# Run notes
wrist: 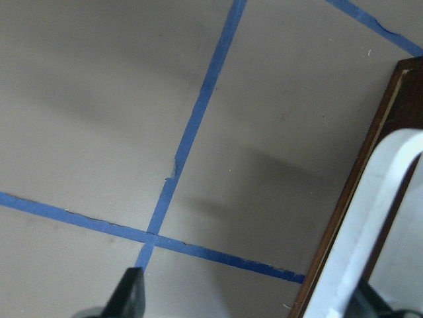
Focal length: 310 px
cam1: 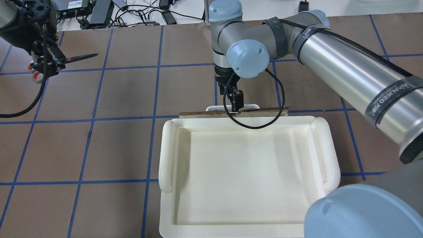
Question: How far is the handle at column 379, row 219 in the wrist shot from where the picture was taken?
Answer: ~14.3 centimetres

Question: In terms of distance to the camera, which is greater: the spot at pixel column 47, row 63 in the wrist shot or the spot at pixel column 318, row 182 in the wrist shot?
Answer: the spot at pixel column 318, row 182 in the wrist shot

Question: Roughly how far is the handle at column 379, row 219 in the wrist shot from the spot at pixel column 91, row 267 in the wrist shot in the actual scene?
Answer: ~21.8 centimetres

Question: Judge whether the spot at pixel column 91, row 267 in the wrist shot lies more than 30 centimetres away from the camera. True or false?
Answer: false

